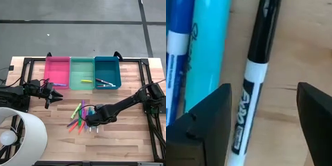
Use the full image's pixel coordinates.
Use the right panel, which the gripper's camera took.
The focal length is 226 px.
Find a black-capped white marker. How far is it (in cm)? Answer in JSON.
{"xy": [255, 60], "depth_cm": 11.7}
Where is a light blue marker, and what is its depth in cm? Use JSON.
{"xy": [210, 19], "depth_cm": 10.6}
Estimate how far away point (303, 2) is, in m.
0.114
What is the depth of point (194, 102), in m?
0.119
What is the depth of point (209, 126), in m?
0.066
